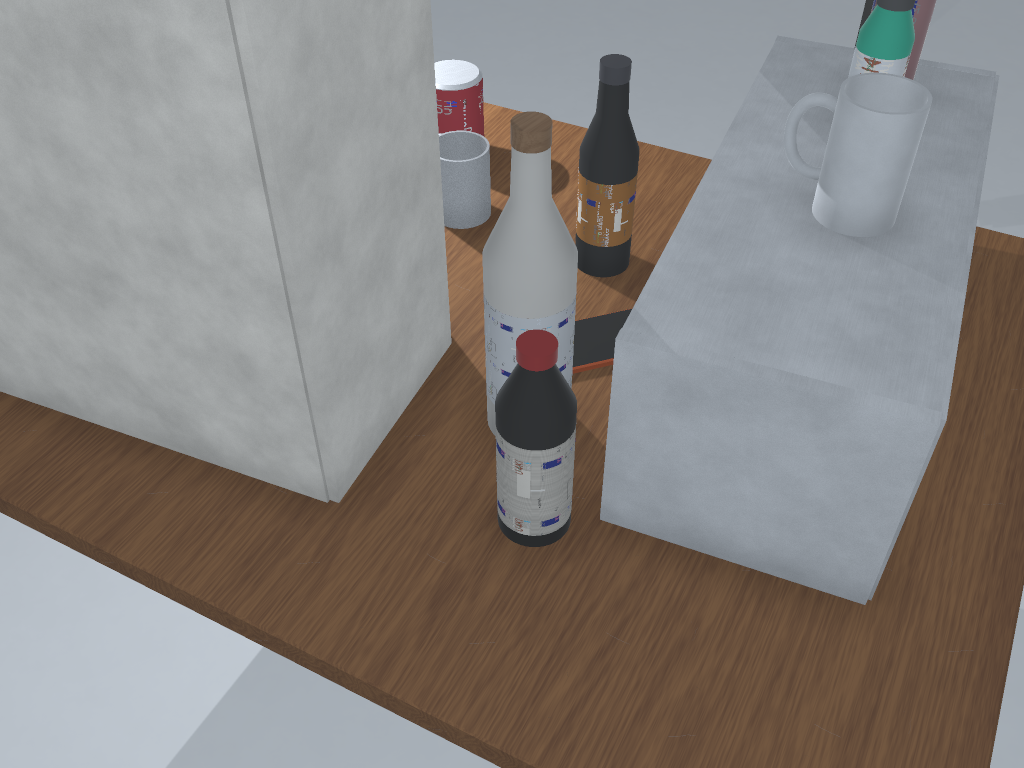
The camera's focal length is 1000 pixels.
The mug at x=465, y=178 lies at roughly 43 in from the camera.
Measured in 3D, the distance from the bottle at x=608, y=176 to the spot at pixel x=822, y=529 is 17 in.
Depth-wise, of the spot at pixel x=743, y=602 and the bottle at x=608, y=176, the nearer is the spot at pixel x=743, y=602.
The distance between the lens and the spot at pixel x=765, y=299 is 29 in.
